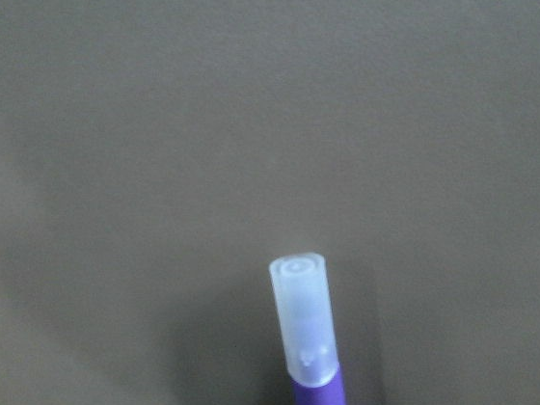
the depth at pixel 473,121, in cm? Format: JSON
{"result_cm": 11.5}
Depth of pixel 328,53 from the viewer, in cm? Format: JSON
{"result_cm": 11.3}
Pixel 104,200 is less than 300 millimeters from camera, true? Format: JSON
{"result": true}
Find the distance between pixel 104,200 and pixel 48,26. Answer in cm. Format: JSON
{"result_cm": 4.7}
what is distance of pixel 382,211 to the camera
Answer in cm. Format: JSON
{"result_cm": 12.4}
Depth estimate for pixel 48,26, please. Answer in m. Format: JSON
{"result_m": 0.115}
